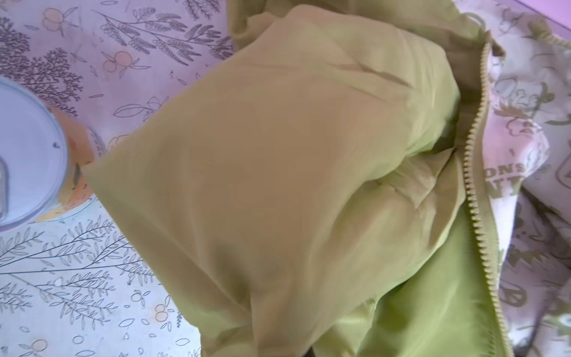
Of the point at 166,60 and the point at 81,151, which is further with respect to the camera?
the point at 166,60

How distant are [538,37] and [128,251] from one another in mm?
352

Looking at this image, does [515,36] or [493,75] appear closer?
[493,75]

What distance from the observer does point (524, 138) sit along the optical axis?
0.484 ft

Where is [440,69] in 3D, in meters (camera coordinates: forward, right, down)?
(0.153, 0.093, -0.061)

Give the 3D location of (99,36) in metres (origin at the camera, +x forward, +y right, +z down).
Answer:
(0.196, -0.139, -0.099)

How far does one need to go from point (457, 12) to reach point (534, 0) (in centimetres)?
32.6

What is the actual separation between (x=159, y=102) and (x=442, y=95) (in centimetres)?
20.3

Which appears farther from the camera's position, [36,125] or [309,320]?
[36,125]

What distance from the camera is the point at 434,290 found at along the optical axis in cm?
14.1

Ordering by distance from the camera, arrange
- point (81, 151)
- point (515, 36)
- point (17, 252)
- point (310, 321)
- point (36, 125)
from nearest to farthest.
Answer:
1. point (310, 321)
2. point (36, 125)
3. point (81, 151)
4. point (17, 252)
5. point (515, 36)

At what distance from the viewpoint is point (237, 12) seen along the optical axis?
0.21 meters

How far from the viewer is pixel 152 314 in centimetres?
19.9

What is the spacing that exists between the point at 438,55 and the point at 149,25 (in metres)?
0.21

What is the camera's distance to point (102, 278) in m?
0.19

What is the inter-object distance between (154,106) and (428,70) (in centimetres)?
19.6

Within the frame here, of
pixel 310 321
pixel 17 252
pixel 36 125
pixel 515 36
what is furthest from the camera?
pixel 515 36

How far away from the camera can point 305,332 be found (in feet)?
0.25

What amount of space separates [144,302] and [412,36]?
255 mm

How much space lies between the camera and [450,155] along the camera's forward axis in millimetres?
153

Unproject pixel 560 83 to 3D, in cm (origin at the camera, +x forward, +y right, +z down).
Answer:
(19.6, 21.4, -6.8)

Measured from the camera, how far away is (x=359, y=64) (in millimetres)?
130

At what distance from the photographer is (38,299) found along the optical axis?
0.18 metres
